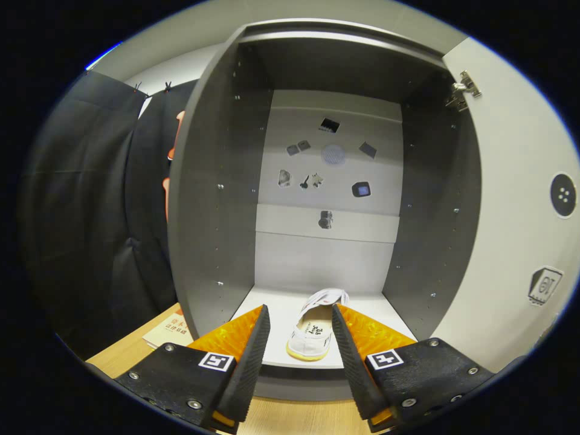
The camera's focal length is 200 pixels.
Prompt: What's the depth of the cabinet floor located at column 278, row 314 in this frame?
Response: 341 millimetres

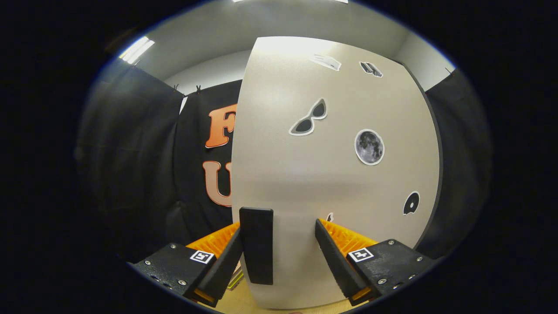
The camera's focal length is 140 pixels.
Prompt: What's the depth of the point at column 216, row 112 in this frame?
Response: 861 millimetres

